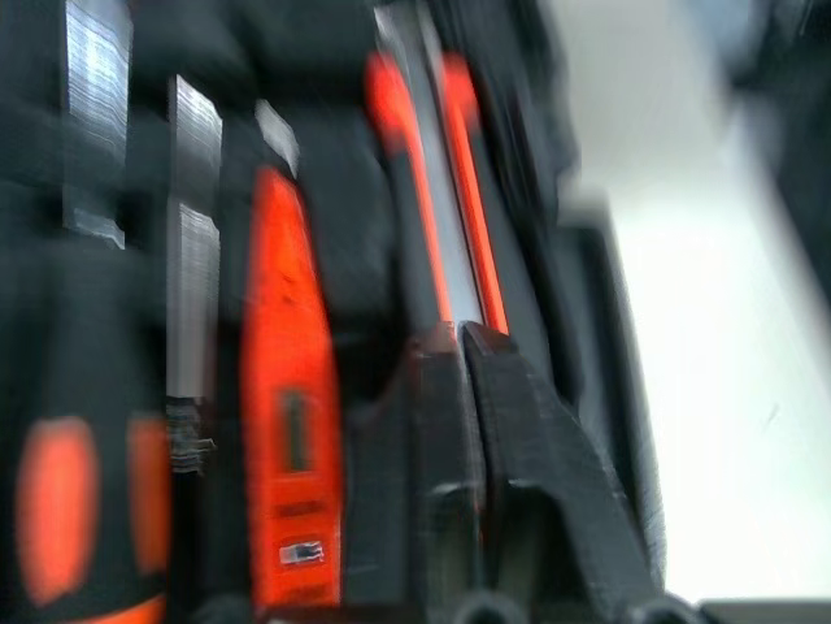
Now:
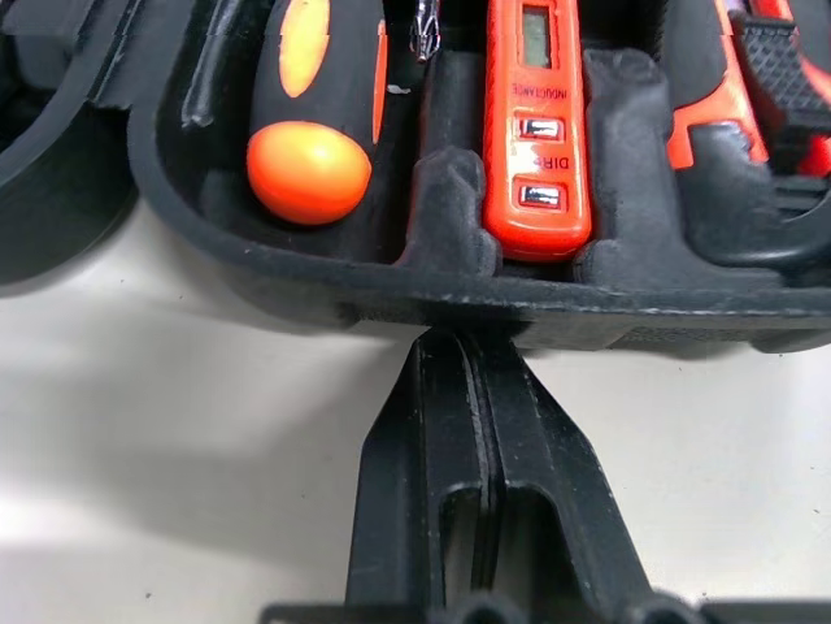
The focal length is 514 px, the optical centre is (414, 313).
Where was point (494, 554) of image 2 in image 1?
on the gripper
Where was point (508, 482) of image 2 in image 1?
on the gripper
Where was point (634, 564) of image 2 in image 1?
on the gripper
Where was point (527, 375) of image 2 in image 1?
on the gripper
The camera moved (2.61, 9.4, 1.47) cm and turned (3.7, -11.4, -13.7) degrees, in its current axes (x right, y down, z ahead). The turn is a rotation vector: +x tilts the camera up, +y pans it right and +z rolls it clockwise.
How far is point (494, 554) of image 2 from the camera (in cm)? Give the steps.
Same point in image 1: it moves with the camera, so can't triangulate
Depth by eye ≈ 6.2 cm
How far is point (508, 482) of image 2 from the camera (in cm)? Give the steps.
Same point in image 1: it moves with the camera, so can't triangulate
Depth by eye ≈ 5.7 cm
